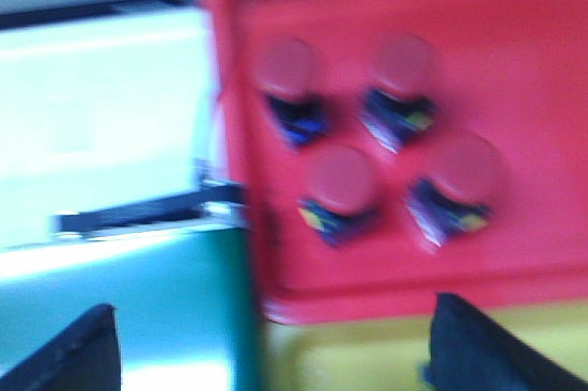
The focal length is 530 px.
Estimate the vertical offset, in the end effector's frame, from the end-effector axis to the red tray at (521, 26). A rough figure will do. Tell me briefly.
Shift 5 cm up.
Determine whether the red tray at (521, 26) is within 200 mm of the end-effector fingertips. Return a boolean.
false
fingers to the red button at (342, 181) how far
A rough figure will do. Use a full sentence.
The straight-line distance between the gripper tips and the red button at (342, 181) is 17 cm.
